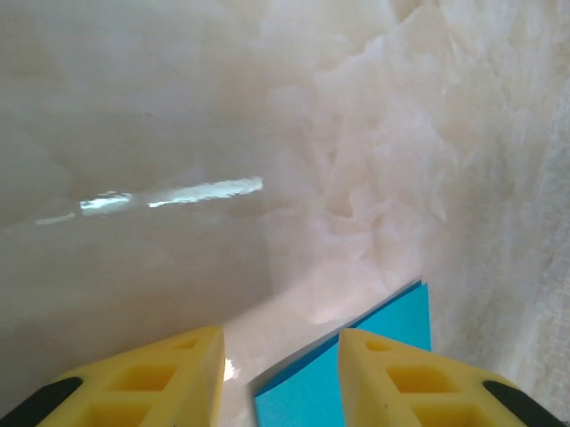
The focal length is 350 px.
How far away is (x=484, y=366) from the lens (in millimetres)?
219

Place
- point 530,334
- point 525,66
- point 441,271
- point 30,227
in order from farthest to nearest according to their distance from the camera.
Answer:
point 530,334, point 525,66, point 441,271, point 30,227

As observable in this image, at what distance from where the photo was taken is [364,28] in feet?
0.374

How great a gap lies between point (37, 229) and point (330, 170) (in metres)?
0.079

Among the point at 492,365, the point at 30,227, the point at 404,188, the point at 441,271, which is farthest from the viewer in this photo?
the point at 492,365

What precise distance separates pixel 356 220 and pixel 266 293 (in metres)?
0.043

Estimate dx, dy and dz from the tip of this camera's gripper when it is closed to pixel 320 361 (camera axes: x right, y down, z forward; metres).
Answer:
(0.013, 0.015, 0.026)

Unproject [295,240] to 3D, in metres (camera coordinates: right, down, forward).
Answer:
(0.005, 0.007, 0.106)

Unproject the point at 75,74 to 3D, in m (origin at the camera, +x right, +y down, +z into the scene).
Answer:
(-0.039, -0.027, 0.066)

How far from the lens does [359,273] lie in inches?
5.02

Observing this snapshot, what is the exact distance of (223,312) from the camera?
0.093 meters

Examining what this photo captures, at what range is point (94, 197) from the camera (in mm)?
70

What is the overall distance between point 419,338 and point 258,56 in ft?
0.458

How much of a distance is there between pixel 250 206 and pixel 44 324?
52mm

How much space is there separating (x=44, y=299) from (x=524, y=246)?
276mm

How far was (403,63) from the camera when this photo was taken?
130 mm

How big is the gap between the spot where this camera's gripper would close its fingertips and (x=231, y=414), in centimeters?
2.7

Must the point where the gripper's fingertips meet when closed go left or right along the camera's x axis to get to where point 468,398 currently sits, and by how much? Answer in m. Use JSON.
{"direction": "right", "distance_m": 0.031}

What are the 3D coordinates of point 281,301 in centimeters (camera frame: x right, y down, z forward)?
(0.1, 2.5, 10.5)

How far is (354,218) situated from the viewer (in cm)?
12.2

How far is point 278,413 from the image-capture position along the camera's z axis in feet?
0.362

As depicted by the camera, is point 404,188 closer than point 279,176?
No

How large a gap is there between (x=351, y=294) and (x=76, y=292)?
0.088m

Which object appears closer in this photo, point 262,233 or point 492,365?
point 262,233

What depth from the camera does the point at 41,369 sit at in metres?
0.068

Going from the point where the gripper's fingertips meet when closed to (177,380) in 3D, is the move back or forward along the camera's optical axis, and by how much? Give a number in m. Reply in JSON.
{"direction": "back", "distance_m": 0.030}

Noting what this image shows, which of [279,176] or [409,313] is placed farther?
[409,313]
